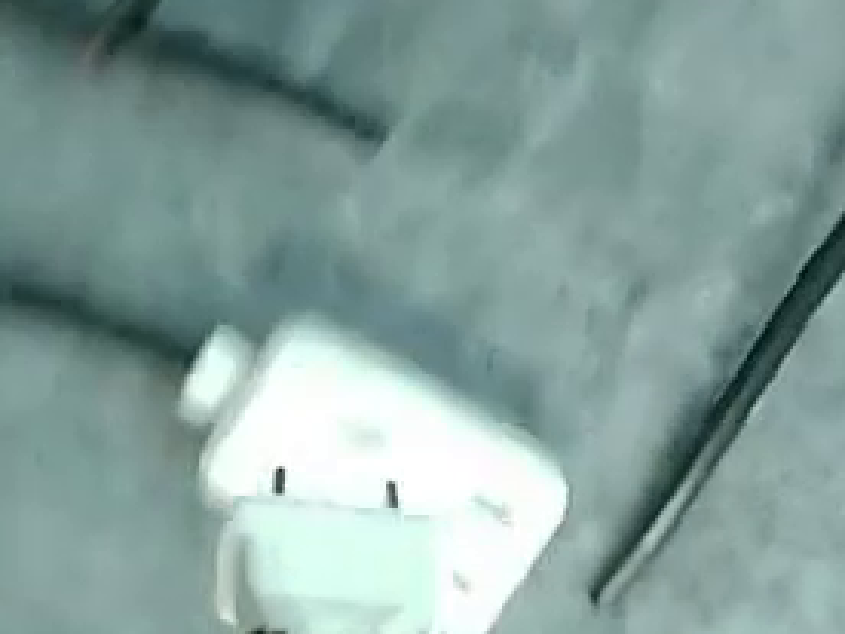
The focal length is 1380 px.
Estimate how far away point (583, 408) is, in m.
0.214
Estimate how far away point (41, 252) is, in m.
0.204
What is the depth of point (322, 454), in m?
0.195
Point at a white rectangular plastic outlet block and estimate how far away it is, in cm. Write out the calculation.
Pixel: (326, 415)
Edges: (198, 367), (532, 567)
Size in the image = sqrt((532 - 198)^2 + (567 - 367)^2) = 389 px
Physical size ≈ 5.6 cm
Depth = focal length * physical size / size in the image = 1380 * 5.6 / 389 = 19.9 cm
